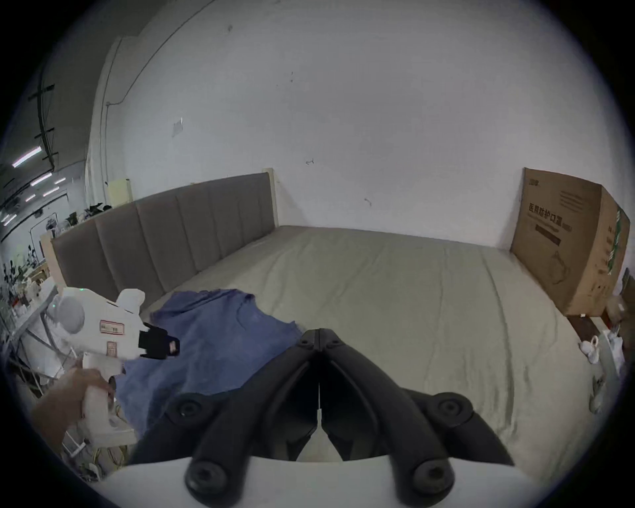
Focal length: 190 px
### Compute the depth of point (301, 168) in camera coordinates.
The depth is 102.6 cm.

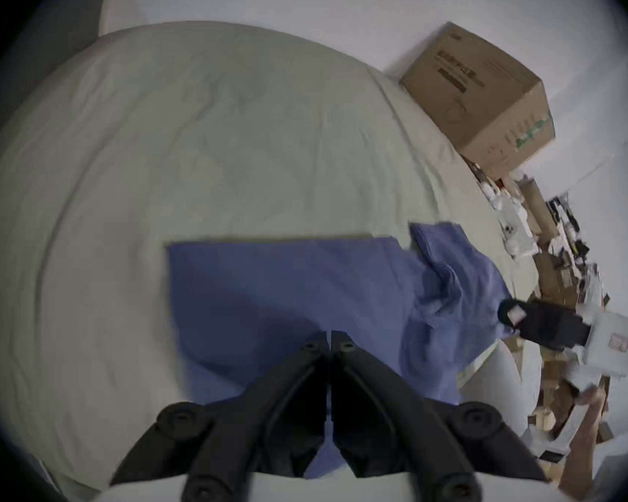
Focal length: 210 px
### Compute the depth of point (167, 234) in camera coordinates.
The depth is 13.7 cm.

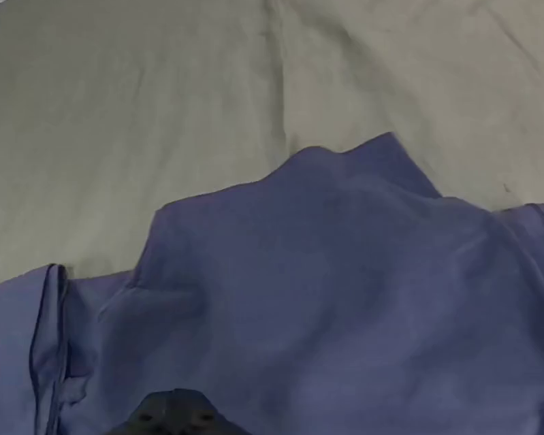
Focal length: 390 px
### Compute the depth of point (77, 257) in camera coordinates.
The depth is 23.2 cm.

